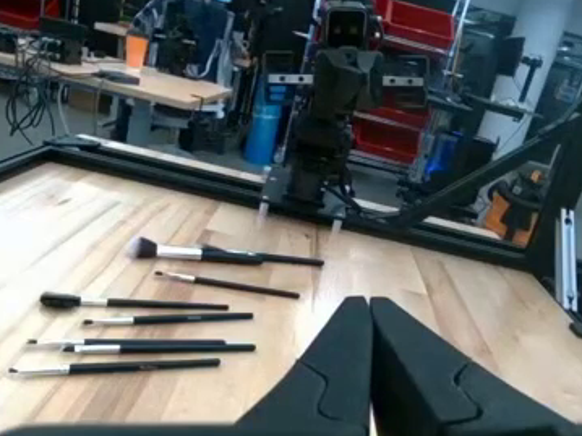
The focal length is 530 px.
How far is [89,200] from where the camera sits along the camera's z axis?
66.9cm

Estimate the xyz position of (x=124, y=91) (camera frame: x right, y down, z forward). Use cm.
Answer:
(-59.5, -45.2, 193.2)

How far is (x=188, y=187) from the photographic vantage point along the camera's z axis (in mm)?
788

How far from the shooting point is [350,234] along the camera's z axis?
0.769m

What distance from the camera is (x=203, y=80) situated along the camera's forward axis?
8.682 ft

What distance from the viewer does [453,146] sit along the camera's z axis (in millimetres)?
4671

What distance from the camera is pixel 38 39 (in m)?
2.108

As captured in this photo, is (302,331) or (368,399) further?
(302,331)

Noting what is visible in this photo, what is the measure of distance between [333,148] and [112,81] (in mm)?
1460

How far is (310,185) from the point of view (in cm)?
76.2

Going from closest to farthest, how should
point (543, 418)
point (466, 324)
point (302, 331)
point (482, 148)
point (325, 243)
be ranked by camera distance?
point (543, 418), point (302, 331), point (466, 324), point (325, 243), point (482, 148)

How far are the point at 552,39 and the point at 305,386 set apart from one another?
545.5 centimetres

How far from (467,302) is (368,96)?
276mm

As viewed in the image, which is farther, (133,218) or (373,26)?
(133,218)

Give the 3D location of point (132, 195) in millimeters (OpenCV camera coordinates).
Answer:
(-213, -30, 722)

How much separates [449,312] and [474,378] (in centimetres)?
55.4

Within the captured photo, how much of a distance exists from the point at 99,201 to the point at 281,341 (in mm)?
338

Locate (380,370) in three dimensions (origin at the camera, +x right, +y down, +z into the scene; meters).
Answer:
(0.014, 0.025, 0.083)

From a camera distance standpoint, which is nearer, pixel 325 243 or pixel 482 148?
pixel 325 243

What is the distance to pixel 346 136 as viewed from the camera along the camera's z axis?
2.395 feet

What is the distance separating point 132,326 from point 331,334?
1.242ft

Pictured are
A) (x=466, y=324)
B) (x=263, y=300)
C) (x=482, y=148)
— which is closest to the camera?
(x=263, y=300)

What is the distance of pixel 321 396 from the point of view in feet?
0.212
